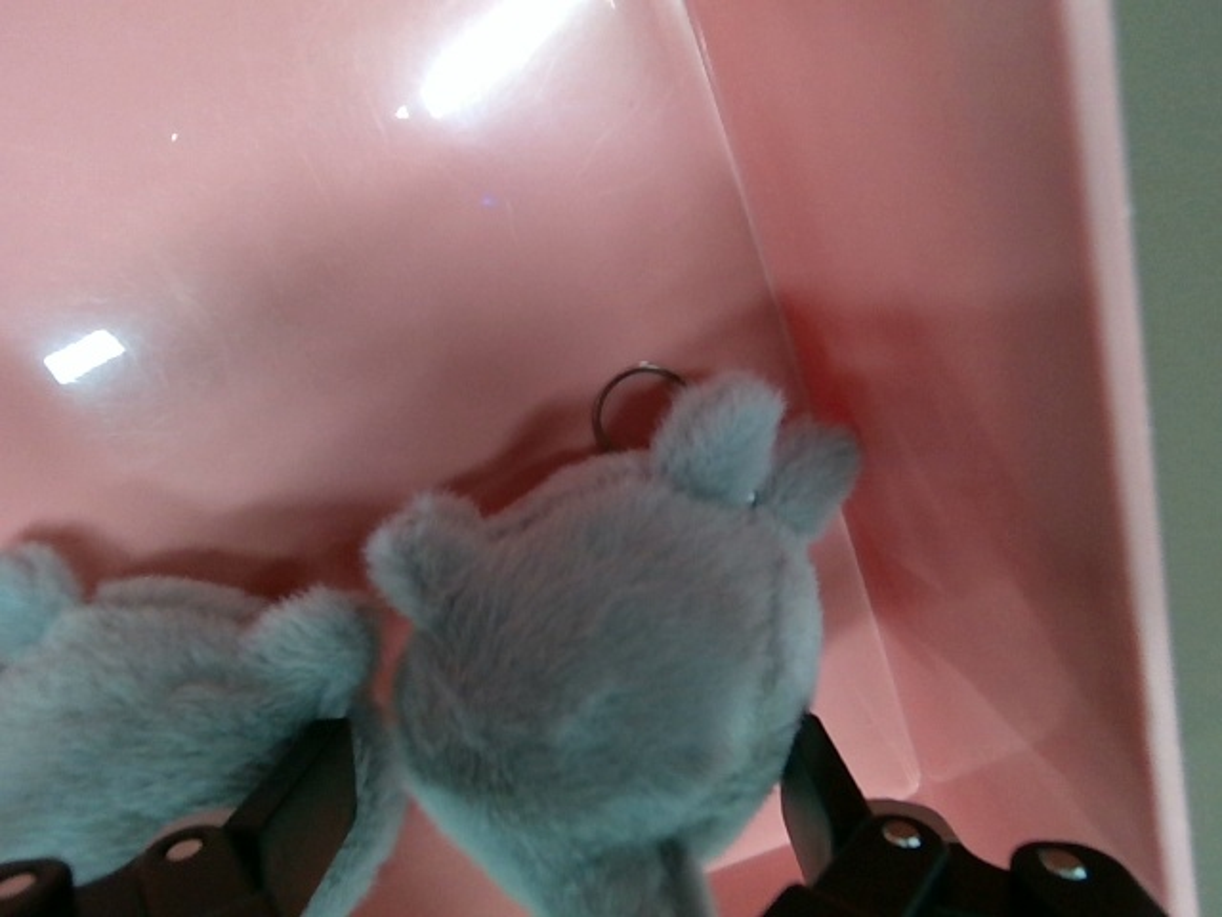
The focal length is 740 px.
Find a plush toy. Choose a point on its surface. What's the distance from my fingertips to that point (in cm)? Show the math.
Where the fingertips would meet: at (566, 730), depth: about 16.4 cm
Plush toy: at (604, 686), depth: about 12.6 cm
Forward = object depth - fingertip depth = 12.6 - 16.4 = -3.8 cm
Right of the fingertips: about 0.9 cm
Down from the fingertips: about -2.1 cm
Straight-line distance = sqrt(forward^2 + right^2 + down^2) = sqrt((-3.8)^2 + 0.9^2 + (-2.1)^2) = 4.4 cm
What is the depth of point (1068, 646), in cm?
10.2
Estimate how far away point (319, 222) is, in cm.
14.6
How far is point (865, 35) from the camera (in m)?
0.09
